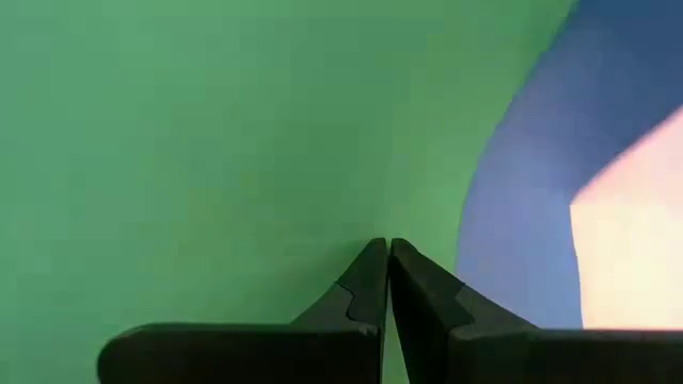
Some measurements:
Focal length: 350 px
Please report the distance between the lens and the surface at [112, 117]. Give it in inches.
3.5 inches
Please report the distance between the lens and the surface at [269, 94]. Give it in inches.
3.9 inches
Please report the distance between the lens and the surface at [84, 362]. Give it in inches.
3.0 inches
Please report the distance between the lens and the surface at [544, 191]. Give it in inches.
4.5 inches
Please report the distance between the lens and the surface at [47, 226]. Give it in inches.
3.1 inches
Please report the distance between the lens and the surface at [626, 200]. Give it in inches.
4.8 inches
Could you work out the distance between the surface at [544, 191] and the surface at [626, 200]? Give it in inches.
1.4 inches
Find the distance between the surface at [157, 92] and the camera. Give it in inches.
3.6 inches
